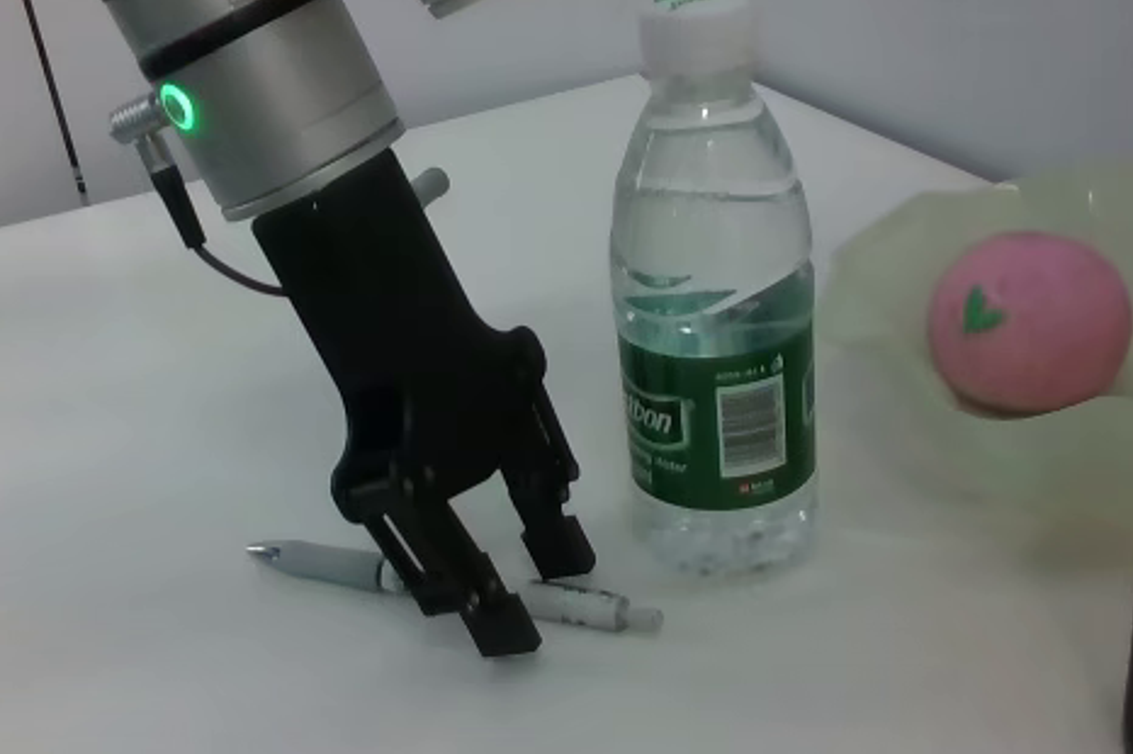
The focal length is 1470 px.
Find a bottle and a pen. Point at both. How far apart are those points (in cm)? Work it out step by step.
Bottle: at (718, 314), depth ≈ 42.1 cm
Pen: at (317, 560), depth ≈ 51.1 cm
Difference in the image plane ≈ 14.7 cm
Depth difference = 51.1 - 42.1 = 9.0 cm
Distance = sqrt(difference in the image plane^2 + depth difference^2) = sqrt(14.7^2 + 9.0^2) = 17.2 cm
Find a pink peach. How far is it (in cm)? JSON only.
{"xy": [1029, 322], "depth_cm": 50.4}
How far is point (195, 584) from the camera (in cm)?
51.1
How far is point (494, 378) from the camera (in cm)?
41.7
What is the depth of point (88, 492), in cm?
57.8
